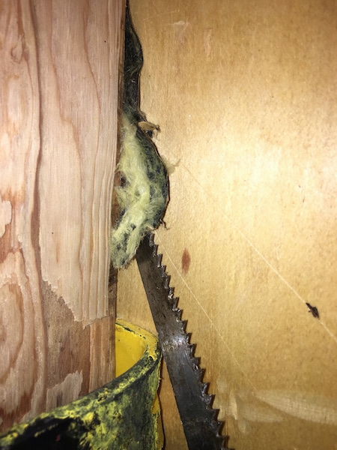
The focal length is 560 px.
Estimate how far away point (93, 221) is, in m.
0.253
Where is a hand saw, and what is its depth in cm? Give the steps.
Pixel: (179, 353)
Endpoints: (143, 239), (209, 449)
Size in the image = √((209 − 143)² + (449 − 239)²) = 220 px
True size ≈ 11.0 cm
Distance = focal length × true size / size in the image = 560 × 11.0 / 220 = 28.0 cm
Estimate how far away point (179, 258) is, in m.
0.297
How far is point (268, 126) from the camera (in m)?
0.257
